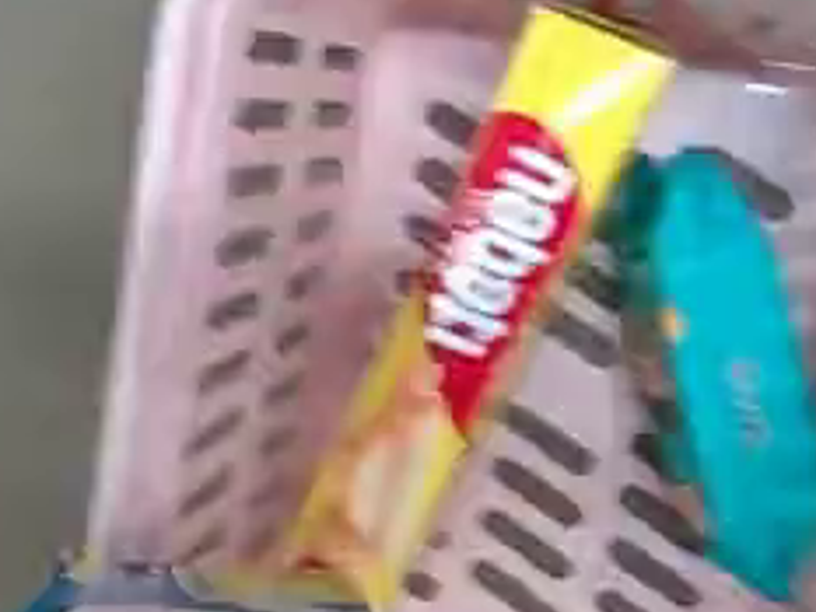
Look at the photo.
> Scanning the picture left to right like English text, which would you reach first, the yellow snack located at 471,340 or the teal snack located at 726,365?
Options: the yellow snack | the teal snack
the yellow snack
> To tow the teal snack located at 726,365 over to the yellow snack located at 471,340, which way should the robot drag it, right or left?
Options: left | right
left
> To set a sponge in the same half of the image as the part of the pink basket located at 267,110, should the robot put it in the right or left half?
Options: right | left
left
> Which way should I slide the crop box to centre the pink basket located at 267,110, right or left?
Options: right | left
left
